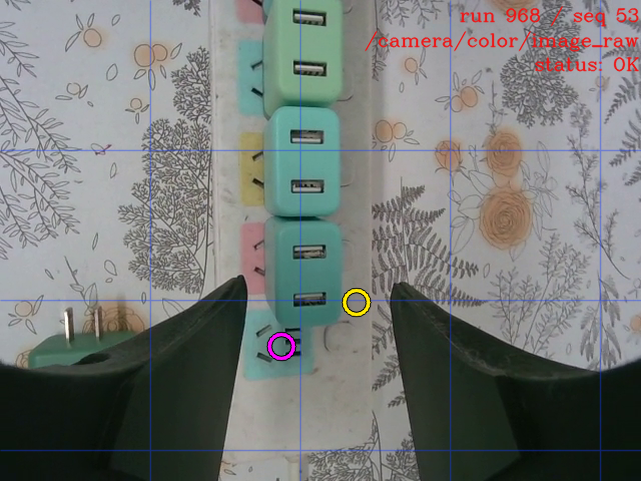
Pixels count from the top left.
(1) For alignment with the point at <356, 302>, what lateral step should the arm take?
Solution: Right: 19 mm.
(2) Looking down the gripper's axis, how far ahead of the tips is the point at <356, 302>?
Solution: 24 mm.
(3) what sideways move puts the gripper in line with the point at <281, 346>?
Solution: Left: 18 mm.
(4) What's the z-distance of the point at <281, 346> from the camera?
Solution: 193 mm.
